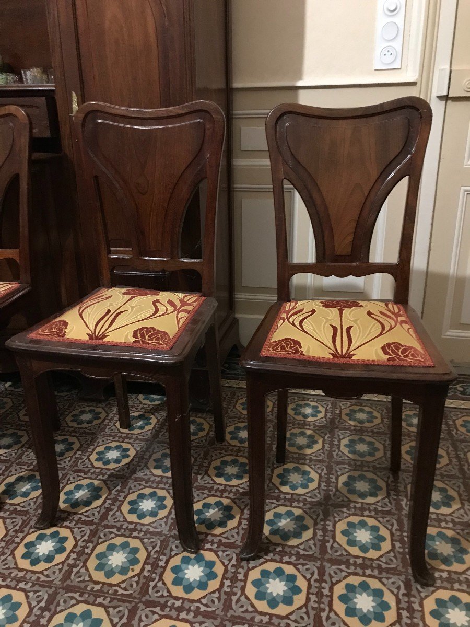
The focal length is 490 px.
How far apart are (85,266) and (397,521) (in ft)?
4.22

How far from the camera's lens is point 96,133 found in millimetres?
1370

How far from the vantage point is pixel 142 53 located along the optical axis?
1.48m

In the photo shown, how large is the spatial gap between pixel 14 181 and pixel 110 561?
1.33 metres

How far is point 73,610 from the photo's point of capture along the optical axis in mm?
1071

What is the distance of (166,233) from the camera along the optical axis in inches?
55.1

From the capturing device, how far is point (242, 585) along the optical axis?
1.12 metres

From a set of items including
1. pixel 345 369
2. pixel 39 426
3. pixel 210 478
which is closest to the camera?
pixel 345 369

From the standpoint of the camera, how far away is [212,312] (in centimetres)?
133

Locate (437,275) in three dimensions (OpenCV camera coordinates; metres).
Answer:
(0.83, -0.15, 2.00)

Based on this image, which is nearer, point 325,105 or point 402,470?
point 402,470

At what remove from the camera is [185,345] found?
112cm

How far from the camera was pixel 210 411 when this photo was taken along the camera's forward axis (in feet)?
5.98

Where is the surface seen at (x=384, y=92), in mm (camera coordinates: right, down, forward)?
(557, -822, 1824)

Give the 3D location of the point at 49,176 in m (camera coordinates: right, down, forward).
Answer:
(-0.65, -0.48, 1.72)

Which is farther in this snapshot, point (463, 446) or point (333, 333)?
point (463, 446)

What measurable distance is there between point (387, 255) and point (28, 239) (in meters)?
1.36

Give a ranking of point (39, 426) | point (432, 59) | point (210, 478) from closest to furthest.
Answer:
1. point (39, 426)
2. point (210, 478)
3. point (432, 59)

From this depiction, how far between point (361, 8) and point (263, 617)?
76.1 inches

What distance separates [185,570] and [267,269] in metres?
1.32

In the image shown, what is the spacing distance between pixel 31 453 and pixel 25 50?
1567 mm

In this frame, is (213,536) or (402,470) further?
(402,470)

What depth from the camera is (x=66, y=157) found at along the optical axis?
1.66m
